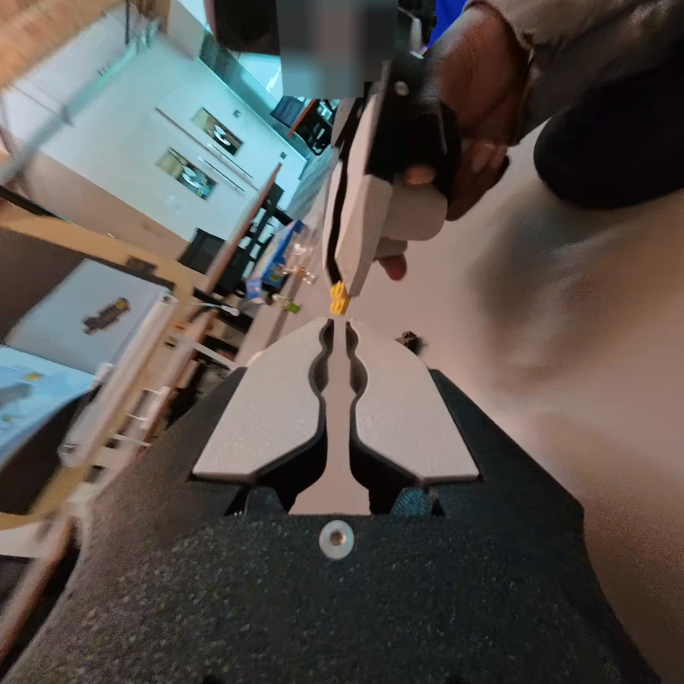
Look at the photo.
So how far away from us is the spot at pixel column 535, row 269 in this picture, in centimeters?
About 18.7 cm.
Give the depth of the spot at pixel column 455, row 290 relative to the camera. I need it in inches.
About 9.2 in.
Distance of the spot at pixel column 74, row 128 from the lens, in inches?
About 147.5 in.
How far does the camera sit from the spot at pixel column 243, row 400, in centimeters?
About 8.2 cm.
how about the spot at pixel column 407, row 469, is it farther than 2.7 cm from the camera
Yes.
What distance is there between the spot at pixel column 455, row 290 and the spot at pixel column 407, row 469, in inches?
About 7.8 in.
